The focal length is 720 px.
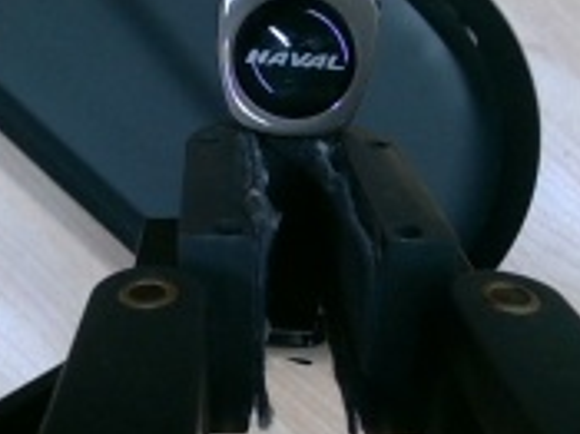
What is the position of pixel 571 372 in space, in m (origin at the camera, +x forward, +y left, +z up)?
(0.065, -0.024, -0.013)

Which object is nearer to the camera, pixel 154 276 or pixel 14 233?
pixel 154 276

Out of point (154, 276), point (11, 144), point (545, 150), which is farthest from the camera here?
point (545, 150)

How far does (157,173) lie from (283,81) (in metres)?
0.186

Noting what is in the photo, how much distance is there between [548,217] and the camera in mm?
301

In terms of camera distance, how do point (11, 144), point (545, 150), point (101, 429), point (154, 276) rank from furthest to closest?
point (545, 150) > point (11, 144) > point (154, 276) > point (101, 429)

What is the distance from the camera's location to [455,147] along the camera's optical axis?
0.291 metres

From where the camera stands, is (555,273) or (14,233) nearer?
(14,233)

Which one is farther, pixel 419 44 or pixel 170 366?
pixel 419 44

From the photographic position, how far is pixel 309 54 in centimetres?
9.3

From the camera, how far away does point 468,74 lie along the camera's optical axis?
11.38 inches

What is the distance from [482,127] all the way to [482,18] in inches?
1.70

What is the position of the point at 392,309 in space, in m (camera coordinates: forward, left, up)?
(0.080, -0.011, -0.010)

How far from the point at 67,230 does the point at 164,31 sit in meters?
0.085

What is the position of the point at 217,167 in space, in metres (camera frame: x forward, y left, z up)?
(0.093, 0.010, 0.007)

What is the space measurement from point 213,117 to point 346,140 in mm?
182

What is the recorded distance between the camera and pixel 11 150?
267 mm

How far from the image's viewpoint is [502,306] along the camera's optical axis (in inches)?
2.95

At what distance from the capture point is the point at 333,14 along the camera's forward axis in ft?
0.301

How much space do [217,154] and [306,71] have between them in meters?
0.016

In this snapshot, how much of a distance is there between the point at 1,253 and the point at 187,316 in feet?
0.729

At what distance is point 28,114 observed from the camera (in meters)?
0.265

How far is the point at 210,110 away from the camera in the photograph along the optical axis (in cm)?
27.5
